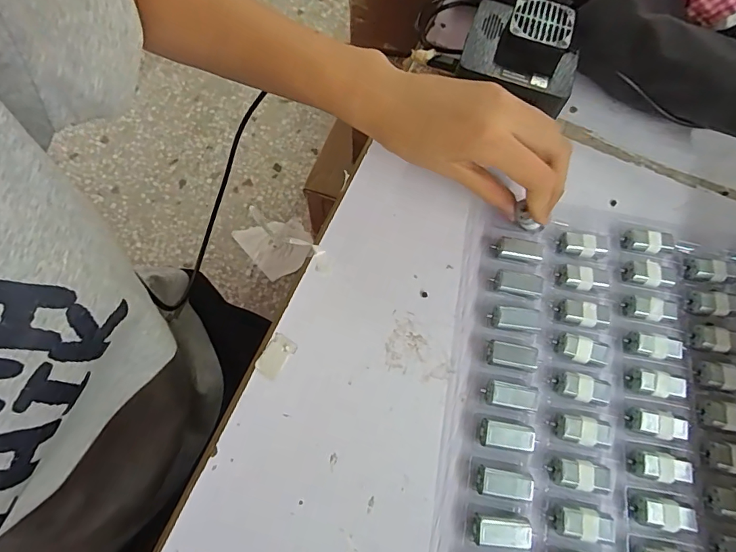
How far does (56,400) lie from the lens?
21.5 cm

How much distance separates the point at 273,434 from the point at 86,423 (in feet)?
0.495

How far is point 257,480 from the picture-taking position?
24.2 cm

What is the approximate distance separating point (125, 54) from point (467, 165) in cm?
20.5

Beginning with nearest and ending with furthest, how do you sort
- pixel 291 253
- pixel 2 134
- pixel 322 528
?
pixel 2 134
pixel 322 528
pixel 291 253

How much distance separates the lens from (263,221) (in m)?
1.128

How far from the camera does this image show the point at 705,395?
0.262 meters

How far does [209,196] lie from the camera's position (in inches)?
44.72

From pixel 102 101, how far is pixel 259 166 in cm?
95.8

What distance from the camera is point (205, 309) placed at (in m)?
0.474

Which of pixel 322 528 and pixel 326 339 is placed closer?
pixel 322 528

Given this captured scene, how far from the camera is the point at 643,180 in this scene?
32.6 centimetres

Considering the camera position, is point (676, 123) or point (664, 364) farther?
point (676, 123)

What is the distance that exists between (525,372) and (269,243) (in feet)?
3.002

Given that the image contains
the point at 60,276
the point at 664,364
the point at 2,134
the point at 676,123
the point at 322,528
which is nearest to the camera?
the point at 2,134

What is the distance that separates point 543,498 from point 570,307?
112mm

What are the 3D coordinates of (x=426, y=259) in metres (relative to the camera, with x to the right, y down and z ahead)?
(0.039, -0.011, 0.293)

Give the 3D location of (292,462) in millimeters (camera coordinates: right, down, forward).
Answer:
(-42, 104, 246)

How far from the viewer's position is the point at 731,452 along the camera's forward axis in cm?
25.1

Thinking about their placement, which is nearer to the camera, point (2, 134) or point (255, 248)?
point (2, 134)

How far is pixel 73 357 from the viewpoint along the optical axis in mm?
215

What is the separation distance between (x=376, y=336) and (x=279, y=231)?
88.7cm

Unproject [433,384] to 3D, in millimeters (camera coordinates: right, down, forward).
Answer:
(39, 65, 265)
